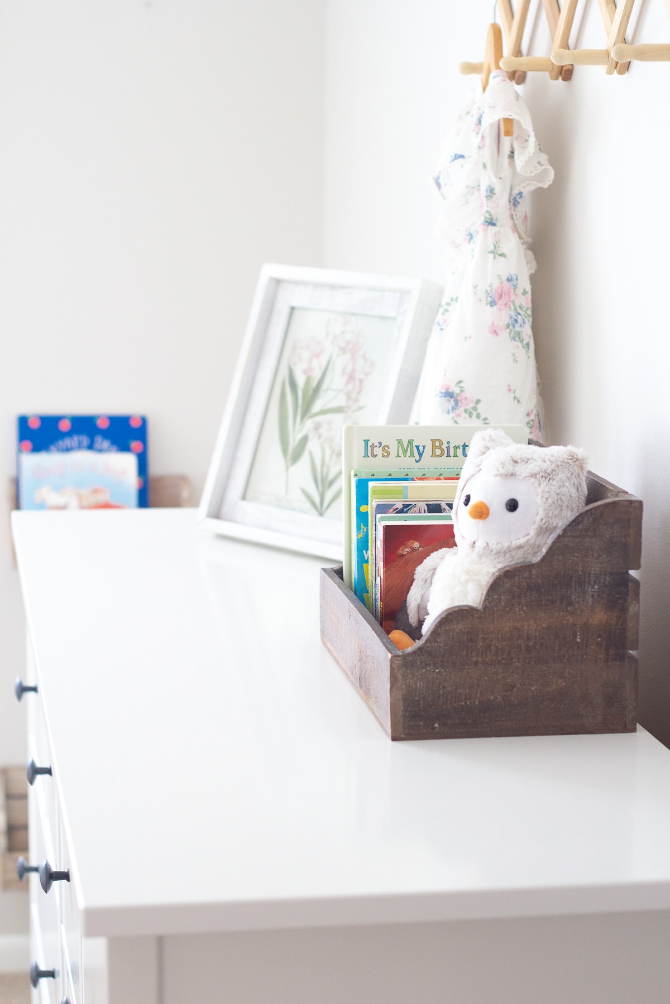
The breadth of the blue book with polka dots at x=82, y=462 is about 0.9 ft.
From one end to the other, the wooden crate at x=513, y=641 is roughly 0.9 ft.
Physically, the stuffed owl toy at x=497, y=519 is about 0.7 ft in length.
